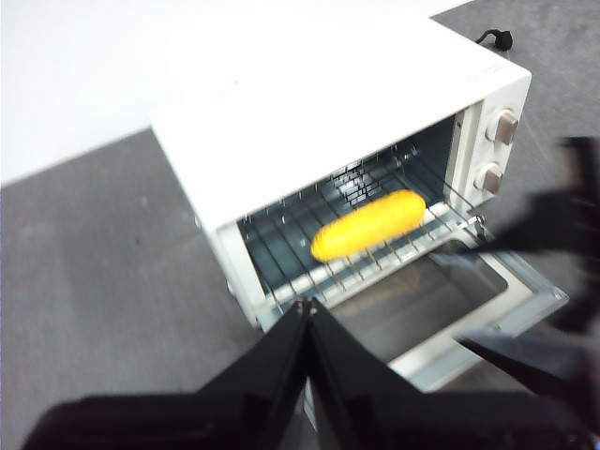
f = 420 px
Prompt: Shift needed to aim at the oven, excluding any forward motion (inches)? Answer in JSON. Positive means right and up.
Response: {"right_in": -1.0, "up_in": 1.0}

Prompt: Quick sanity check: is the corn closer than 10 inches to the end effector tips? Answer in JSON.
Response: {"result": false}

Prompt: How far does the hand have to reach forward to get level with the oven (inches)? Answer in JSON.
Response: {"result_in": 13.5}

